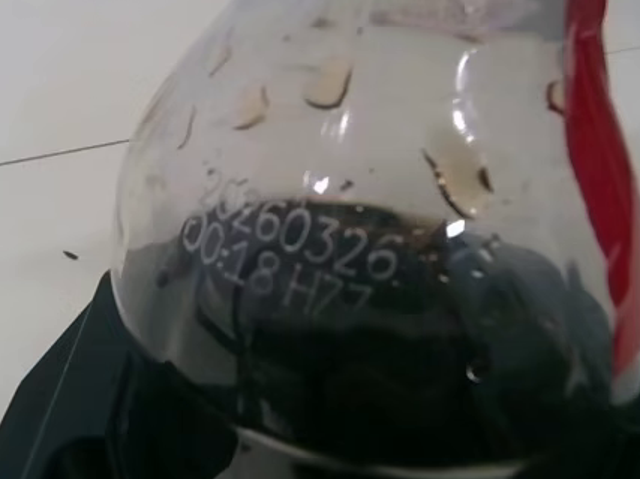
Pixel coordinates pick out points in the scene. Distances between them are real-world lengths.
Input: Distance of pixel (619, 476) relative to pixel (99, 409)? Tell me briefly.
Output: Best guess: 2.3 inches.
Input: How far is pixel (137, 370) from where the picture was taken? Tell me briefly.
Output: Maybe 2.7 inches.
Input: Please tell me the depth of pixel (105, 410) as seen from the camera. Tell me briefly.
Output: Roughly 2.4 inches.
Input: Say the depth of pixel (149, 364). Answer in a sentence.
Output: That's 2.7 inches.
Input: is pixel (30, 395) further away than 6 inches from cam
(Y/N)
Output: N
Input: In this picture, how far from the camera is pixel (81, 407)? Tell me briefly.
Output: Approximately 2.4 inches.
